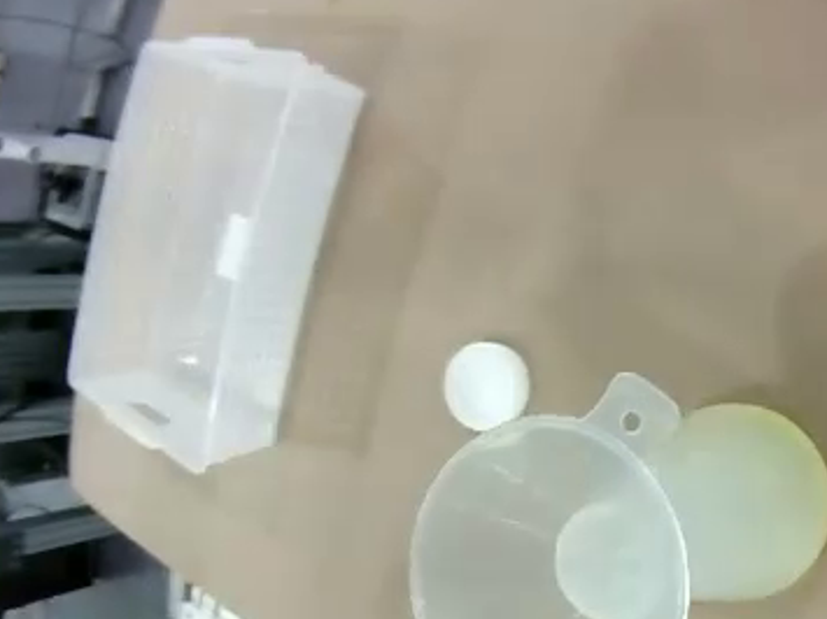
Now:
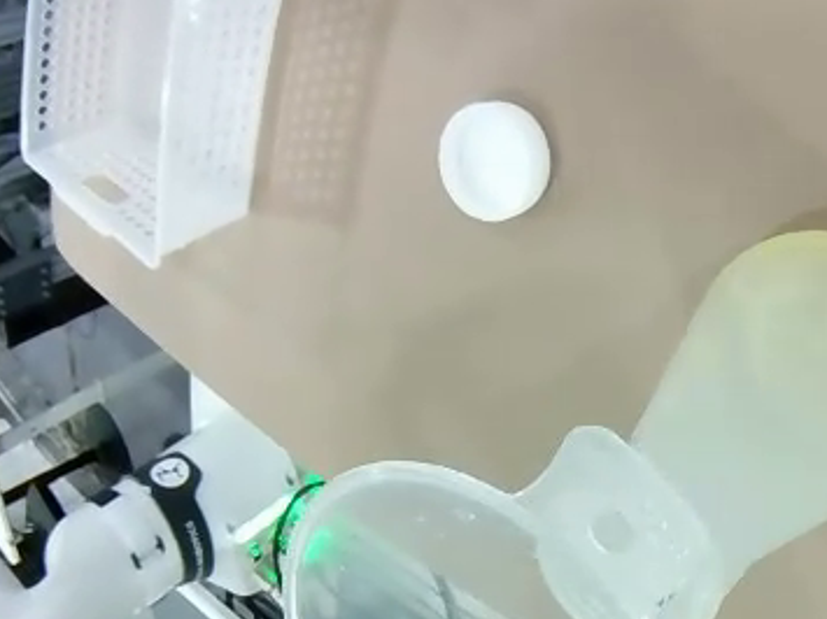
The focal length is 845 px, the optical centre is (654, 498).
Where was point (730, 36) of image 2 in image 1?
[651, 281]
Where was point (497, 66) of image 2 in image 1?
[485, 316]
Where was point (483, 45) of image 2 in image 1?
[475, 301]
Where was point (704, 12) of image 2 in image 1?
[633, 267]
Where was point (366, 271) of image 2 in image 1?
[376, 485]
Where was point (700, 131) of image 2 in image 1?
[634, 351]
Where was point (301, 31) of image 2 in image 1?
[327, 294]
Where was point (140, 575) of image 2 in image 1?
out of view
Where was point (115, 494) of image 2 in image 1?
out of view
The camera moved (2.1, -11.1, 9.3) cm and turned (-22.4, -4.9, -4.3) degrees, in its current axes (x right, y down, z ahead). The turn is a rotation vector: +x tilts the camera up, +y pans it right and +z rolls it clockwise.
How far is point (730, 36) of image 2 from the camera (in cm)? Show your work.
Match in image 1: (651, 281)
Lens distortion: too large to triangulate
Depth ≈ 28.2 cm
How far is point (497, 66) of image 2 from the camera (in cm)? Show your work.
Match in image 1: (485, 316)
Lens distortion: too large to triangulate
Depth ≈ 33.3 cm
